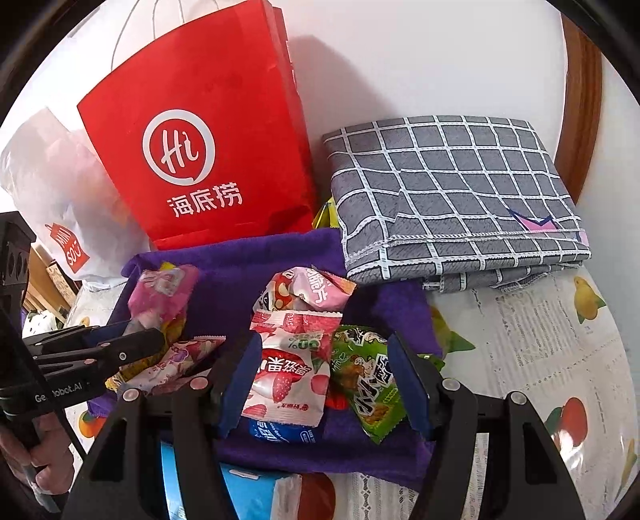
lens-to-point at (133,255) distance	277 mm.
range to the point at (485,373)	160 mm.
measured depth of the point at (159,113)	149 mm.
